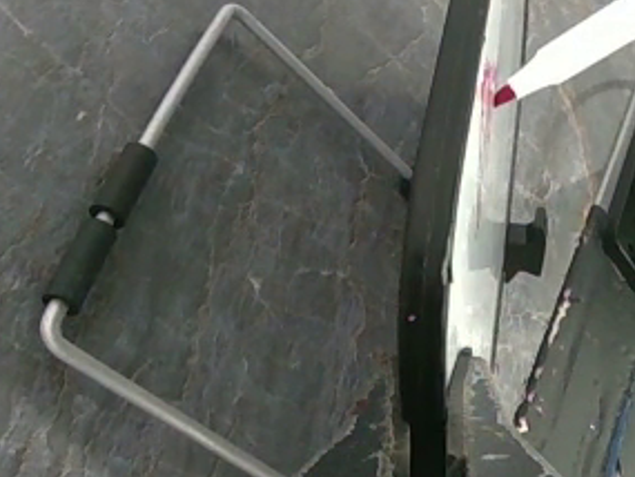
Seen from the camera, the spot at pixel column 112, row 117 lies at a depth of 27.9 cm.
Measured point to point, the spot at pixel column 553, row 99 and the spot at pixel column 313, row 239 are 23.8 cm apart.
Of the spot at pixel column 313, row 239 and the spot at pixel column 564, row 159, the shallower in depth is the spot at pixel column 313, row 239.
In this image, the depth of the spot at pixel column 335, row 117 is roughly 35.1 cm.
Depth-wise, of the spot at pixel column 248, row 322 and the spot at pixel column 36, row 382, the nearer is the spot at pixel column 36, row 382.
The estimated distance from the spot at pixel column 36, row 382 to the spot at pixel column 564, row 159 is 33.3 cm.
